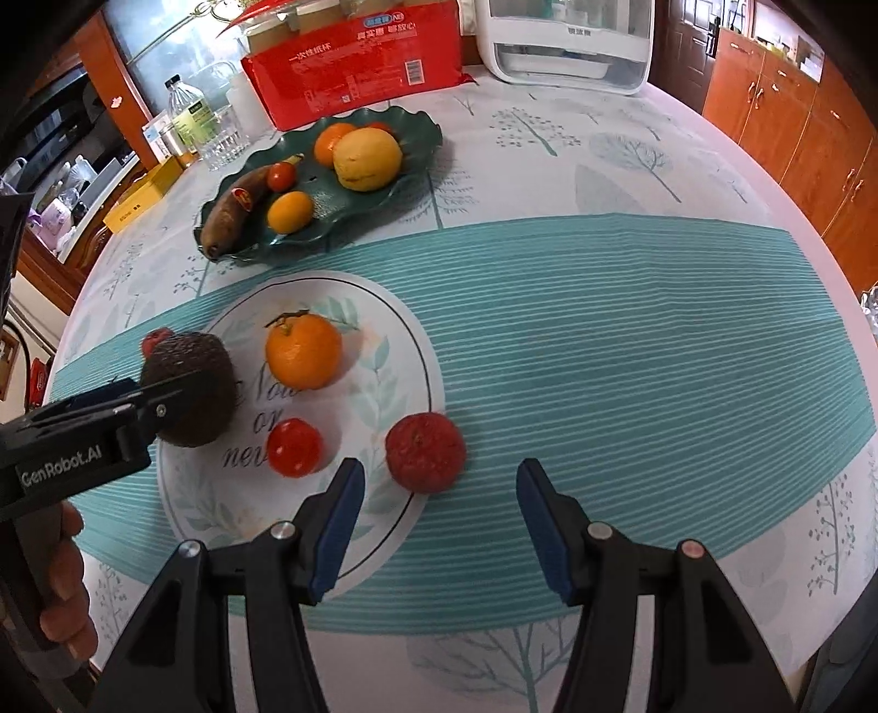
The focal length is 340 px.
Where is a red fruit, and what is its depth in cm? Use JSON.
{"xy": [425, 446], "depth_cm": 12.6}
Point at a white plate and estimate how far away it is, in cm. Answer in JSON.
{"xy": [220, 491], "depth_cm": 15.4}
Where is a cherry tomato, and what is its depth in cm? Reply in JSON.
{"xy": [294, 446], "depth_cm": 13.9}
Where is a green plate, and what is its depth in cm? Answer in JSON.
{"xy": [418, 135], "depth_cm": 24.8}
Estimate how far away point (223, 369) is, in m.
0.14
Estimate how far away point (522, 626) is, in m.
0.11
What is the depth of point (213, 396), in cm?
13.7
